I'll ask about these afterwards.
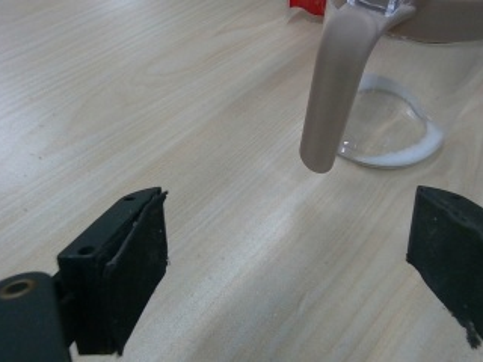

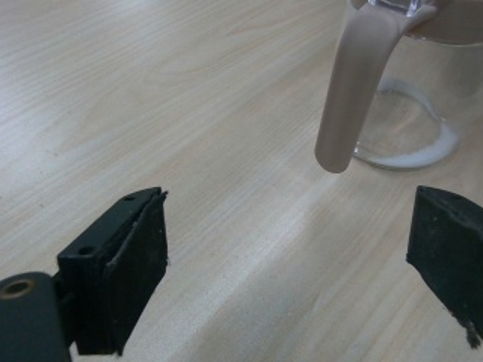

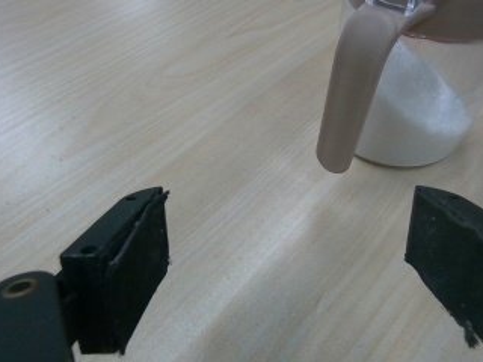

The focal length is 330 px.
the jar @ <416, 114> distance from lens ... 15.5 cm
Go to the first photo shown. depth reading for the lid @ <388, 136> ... 17.3 cm
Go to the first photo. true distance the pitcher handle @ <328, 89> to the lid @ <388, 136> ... 7.3 cm
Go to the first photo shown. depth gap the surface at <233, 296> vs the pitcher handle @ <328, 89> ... 2.3 cm
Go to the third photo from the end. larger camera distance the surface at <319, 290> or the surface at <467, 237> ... The surface at <319, 290>
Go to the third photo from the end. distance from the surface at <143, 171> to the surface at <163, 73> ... 9.1 cm
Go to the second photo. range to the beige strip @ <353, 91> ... 11.8 cm
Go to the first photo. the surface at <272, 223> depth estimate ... 16.3 cm
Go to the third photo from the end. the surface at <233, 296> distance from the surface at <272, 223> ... 4.0 cm
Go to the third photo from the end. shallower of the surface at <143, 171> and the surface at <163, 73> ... The surface at <143, 171>
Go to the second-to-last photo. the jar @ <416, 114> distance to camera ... 15.8 cm
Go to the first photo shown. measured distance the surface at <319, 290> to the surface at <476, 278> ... 8.0 cm
